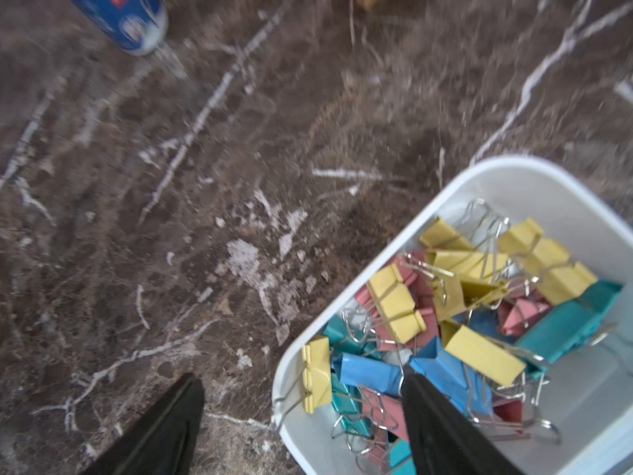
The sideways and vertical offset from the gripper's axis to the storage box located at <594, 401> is 0.183 metres right and 0.073 metres down.
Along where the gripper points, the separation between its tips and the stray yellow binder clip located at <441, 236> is 0.131 metres.
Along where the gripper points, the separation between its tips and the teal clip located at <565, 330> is 0.062 metres.
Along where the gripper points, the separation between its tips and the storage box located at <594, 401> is 0.042 metres.
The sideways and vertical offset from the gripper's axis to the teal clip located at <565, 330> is 0.167 metres right and 0.037 metres down.
